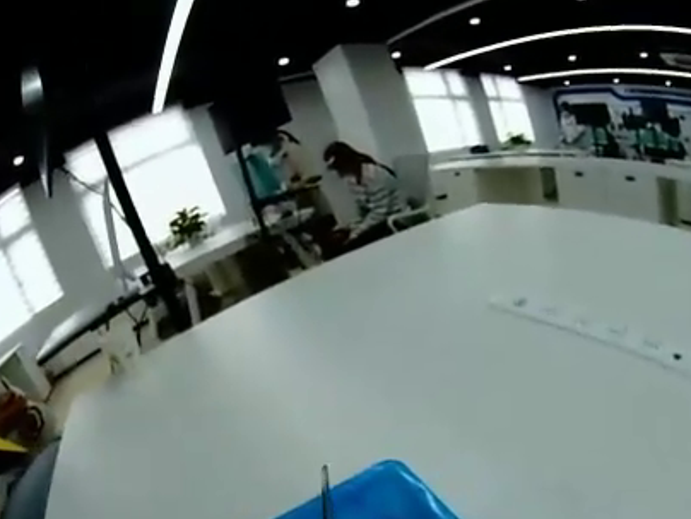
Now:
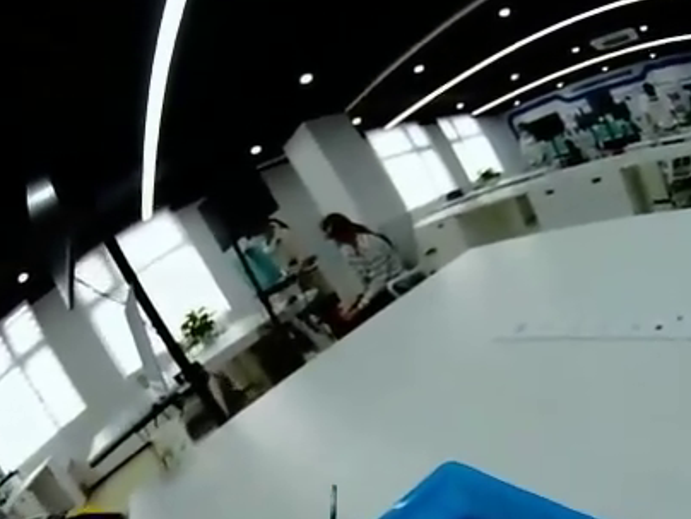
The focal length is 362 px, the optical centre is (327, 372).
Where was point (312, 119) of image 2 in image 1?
[349, 43]
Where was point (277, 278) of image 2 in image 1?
[276, 190]
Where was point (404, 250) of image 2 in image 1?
[412, 189]
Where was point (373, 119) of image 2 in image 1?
[414, 57]
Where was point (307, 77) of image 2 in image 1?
[354, 1]
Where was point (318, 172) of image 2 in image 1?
[344, 94]
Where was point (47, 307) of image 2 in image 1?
[35, 193]
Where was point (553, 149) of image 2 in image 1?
[591, 136]
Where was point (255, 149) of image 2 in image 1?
[283, 61]
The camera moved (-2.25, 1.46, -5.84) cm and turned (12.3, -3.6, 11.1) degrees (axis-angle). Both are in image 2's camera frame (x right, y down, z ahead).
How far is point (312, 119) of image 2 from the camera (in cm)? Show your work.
Match in image 1: (349, 43)
Lens distortion: too large to triangulate
Depth: about 337.9 cm
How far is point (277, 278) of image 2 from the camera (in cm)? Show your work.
Match in image 1: (276, 190)
Lens distortion: too large to triangulate
Depth: about 179.2 cm
